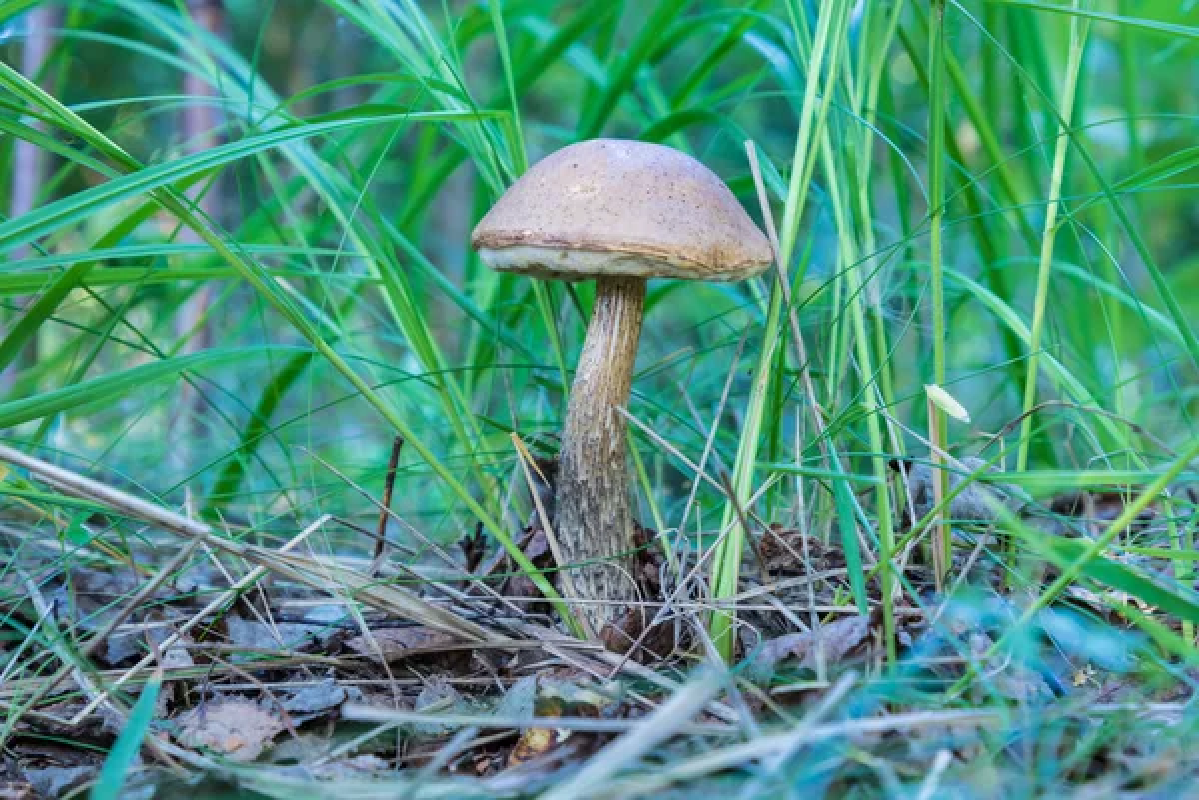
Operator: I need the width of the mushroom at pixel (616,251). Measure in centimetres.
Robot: 7.3 cm
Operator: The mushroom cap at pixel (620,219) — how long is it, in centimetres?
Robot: 7.0 cm
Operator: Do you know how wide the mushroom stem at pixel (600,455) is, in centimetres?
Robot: 1.8 cm
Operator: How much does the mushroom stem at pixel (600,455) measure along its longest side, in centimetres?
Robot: 10.0 cm
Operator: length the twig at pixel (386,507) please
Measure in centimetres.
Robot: 4.1 cm
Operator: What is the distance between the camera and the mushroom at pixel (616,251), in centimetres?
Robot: 34.0 cm
